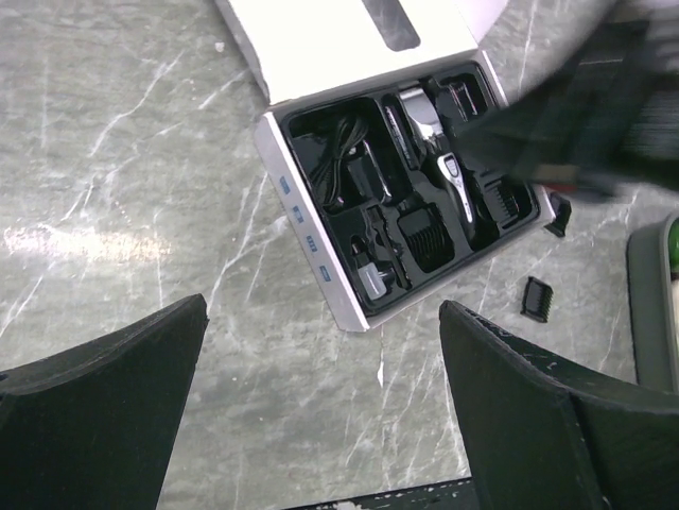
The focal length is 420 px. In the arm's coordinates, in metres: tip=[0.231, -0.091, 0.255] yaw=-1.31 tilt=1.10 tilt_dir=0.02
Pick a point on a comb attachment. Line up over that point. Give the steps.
Comb attachment: pixel (424, 232)
Going straight down, the gripper lands at: (219, 317)
Offset right in the image ~ 0.186 m
Offset up in the image ~ 0.085 m
Image right, in the arm's axes = (cos(yaw), sin(yaw)) = (cos(-1.31), sin(-1.31)) = (0.258, -0.966)
Image up, in the arm's axes = (-sin(yaw), cos(yaw)) = (0.966, 0.258)
Move = offset right * image right + offset up * image up = 0.186 * (0.258, -0.966) + 0.085 * (0.966, 0.258) = (0.130, -0.158) m
New position = tip + move = (0.231, -0.091) + (0.130, -0.158) = (0.361, -0.249) m
Distance to move = sqrt(0.130**2 + (-0.158)**2) = 0.205 m
Lined up to begin with (within 0.02 m)? 0.205 >= 0.02, so no
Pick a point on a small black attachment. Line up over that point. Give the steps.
Small black attachment: pixel (537, 299)
Going straight down, the gripper lands at: (219, 317)
Offset right in the image ~ 0.382 m
Offset up in the image ~ 0.027 m
Image right, in the arm's axes = (cos(yaw), sin(yaw)) = (cos(-1.31), sin(-1.31)) = (0.258, -0.966)
Image up, in the arm's axes = (-sin(yaw), cos(yaw)) = (0.966, 0.258)
Move = offset right * image right + offset up * image up = 0.382 * (0.258, -0.966) + 0.027 * (0.966, 0.258) = (0.125, -0.362) m
New position = tip + move = (0.231, -0.091) + (0.125, -0.362) = (0.356, -0.453) m
Distance to move = sqrt(0.125**2 + (-0.362)**2) = 0.383 m
Lined up to begin with (within 0.02 m)? 0.383 >= 0.02, so no
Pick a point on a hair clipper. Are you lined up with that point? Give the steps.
Hair clipper: pixel (430, 133)
Going straight down, the gripper lands at: (219, 317)
Offset right in the image ~ 0.195 m
Offset up in the image ~ 0.191 m
Image right, in the arm's axes = (cos(yaw), sin(yaw)) = (cos(-1.31), sin(-1.31)) = (0.258, -0.966)
Image up, in the arm's axes = (-sin(yaw), cos(yaw)) = (0.966, 0.258)
Move = offset right * image right + offset up * image up = 0.195 * (0.258, -0.966) + 0.191 * (0.966, 0.258) = (0.235, -0.139) m
New position = tip + move = (0.231, -0.091) + (0.235, -0.139) = (0.466, -0.230) m
Distance to move = sqrt(0.235**2 + (-0.139)**2) = 0.273 m
Lined up (within 0.02 m)? 0.273 >= 0.02, so no
